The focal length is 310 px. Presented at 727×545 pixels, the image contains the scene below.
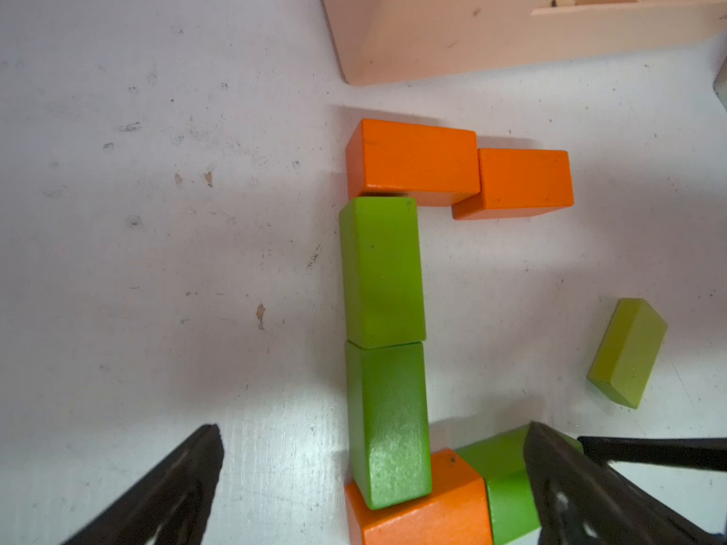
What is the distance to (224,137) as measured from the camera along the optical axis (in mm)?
142

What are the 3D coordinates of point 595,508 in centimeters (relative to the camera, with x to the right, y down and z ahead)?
(4.9, 4.7, 6.7)

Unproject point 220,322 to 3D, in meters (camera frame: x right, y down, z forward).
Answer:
(-0.062, 0.020, 0.138)

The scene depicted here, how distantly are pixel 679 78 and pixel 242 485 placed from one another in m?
0.398

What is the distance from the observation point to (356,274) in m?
0.132

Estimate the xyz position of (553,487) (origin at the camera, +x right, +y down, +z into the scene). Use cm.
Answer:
(4.9, 5.2, 8.2)

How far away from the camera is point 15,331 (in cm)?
11.9

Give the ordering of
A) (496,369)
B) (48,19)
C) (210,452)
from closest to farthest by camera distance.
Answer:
1. (210,452)
2. (48,19)
3. (496,369)

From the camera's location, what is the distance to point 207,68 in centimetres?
14.1

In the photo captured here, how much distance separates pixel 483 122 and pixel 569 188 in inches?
2.36

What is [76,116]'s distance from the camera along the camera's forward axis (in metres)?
0.127

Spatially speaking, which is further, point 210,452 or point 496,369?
point 496,369

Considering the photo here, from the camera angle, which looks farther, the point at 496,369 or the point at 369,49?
the point at 496,369

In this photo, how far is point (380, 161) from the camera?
13.4 cm

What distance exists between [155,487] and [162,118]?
5.14 inches

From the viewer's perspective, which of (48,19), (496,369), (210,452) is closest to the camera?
(210,452)

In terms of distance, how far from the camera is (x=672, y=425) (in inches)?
8.70

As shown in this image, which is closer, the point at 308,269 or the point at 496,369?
the point at 308,269

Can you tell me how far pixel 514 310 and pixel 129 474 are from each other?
198 mm

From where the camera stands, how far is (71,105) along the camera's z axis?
0.126 metres

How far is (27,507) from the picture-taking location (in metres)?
0.118

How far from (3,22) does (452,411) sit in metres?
0.251

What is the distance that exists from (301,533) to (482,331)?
5.04 inches
